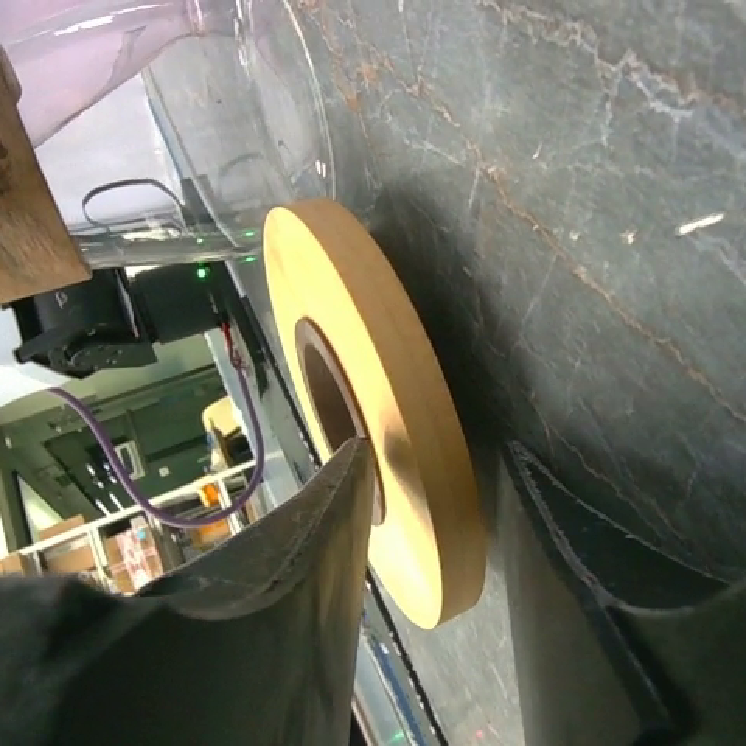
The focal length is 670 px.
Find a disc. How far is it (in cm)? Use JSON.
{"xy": [364, 366], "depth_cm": 14.4}
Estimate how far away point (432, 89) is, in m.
0.128
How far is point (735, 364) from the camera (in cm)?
8.2
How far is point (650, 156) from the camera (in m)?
0.083
